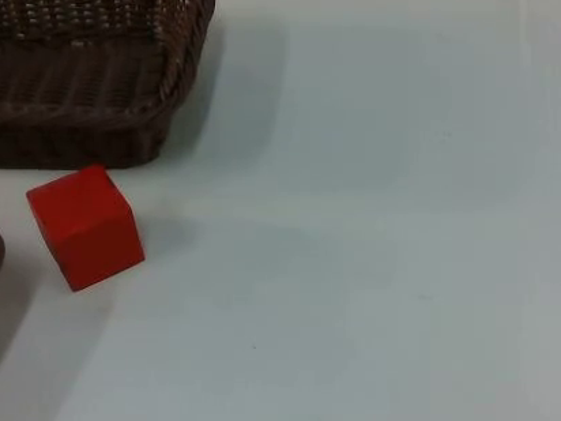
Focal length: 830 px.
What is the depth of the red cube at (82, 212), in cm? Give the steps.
True size ≈ 6.5 cm
Edge pixels: (66, 176), (110, 274)
Apparent size = √((110 - 66)² + (274 - 176)²) = 107 px
Depth = focal length · true size / apparent size = 830 · 6.5 / 107 = 50.4 cm
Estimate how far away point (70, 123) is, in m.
0.521
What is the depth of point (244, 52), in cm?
66.6
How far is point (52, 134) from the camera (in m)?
0.543
